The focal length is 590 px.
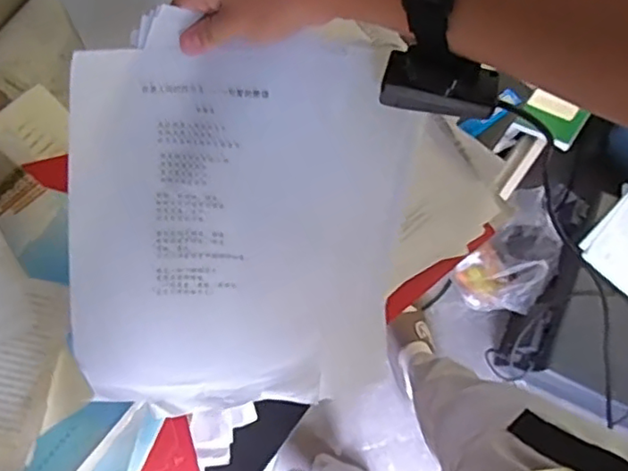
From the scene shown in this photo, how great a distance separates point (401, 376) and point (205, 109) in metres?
1.07

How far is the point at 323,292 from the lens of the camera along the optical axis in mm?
505

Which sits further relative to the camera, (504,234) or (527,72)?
(504,234)

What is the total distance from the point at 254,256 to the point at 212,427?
0.23 metres

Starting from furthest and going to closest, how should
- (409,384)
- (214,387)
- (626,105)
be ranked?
(409,384), (214,387), (626,105)

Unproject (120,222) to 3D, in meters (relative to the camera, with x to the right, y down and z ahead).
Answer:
(-0.156, -0.011, 0.457)

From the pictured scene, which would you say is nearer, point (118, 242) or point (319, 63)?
point (319, 63)

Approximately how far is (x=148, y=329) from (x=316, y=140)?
0.699 ft

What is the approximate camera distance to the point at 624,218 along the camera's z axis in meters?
1.28

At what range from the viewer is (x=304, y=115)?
1.420ft

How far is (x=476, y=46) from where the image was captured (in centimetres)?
34.0

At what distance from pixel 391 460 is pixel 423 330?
302 millimetres

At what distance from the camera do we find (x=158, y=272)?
0.48m

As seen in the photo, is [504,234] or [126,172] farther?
[504,234]

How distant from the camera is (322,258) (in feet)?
1.61

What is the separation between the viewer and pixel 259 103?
0.43 m

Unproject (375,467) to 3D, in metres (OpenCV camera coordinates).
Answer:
(0.127, 0.519, 1.415)

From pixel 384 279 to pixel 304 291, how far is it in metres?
0.07

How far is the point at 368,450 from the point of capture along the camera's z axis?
1.42 metres

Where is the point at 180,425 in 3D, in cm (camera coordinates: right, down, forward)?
(-13.2, 18.4, 57.7)

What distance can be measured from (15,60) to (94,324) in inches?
16.07

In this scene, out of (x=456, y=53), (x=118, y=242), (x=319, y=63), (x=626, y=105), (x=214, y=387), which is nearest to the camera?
(x=626, y=105)

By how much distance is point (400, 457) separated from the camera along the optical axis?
4.664 feet
